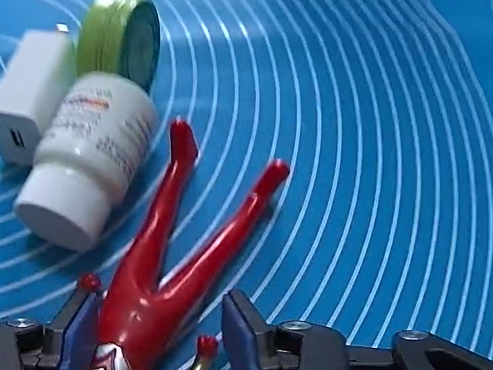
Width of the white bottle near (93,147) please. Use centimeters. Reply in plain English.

Roughly 3.5 centimetres.

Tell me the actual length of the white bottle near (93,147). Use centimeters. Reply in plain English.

6.7 centimetres.

